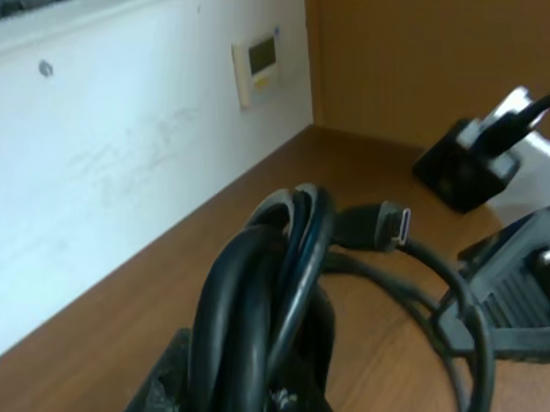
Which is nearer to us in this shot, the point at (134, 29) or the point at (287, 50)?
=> the point at (134, 29)
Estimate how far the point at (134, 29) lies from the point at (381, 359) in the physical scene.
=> 21.7 inches
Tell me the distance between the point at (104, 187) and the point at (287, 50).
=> 18.8 inches
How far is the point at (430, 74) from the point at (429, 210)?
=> 10.6 inches
